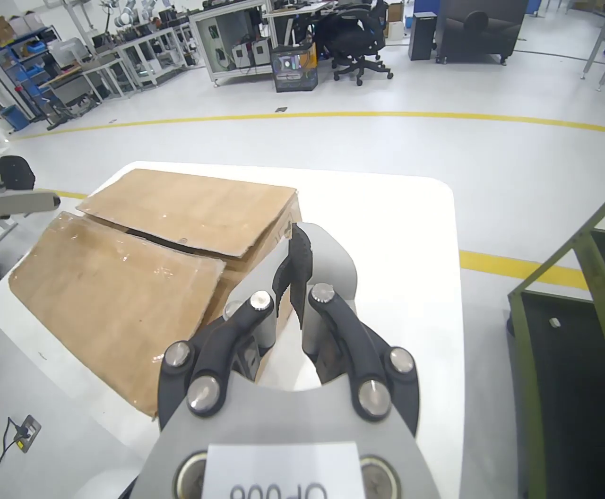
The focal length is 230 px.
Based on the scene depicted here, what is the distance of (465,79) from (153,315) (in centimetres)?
326.6

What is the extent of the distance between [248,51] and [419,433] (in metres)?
3.75

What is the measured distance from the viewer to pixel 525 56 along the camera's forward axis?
8.095 ft

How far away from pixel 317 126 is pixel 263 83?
1.53 metres

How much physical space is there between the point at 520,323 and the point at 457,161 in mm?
1126

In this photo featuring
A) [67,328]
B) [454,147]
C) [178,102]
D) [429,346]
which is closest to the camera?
[67,328]

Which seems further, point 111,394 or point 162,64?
point 162,64

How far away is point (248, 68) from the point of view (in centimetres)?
292.7

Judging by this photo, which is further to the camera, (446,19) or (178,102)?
(178,102)

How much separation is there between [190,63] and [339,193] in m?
5.62

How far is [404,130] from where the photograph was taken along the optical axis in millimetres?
1740

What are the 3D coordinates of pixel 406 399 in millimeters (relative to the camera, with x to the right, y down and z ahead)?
(30, 44, 59)

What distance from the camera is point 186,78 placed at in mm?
3919

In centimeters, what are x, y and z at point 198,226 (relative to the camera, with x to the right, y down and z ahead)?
(-10.3, -1.3, 24.0)

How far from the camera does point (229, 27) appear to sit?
279.2 centimetres

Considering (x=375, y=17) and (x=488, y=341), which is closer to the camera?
(x=488, y=341)

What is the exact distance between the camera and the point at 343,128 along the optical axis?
1.90m

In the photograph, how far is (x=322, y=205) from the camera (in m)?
0.48

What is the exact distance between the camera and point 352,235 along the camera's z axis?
1.366 feet

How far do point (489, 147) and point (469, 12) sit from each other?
198.7cm

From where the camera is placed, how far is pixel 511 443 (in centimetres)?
58.6

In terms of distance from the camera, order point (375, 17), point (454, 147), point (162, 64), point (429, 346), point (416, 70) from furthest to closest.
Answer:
point (162, 64), point (416, 70), point (375, 17), point (454, 147), point (429, 346)

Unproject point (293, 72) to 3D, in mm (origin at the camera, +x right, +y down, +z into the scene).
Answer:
(-25, -1870, 2488)
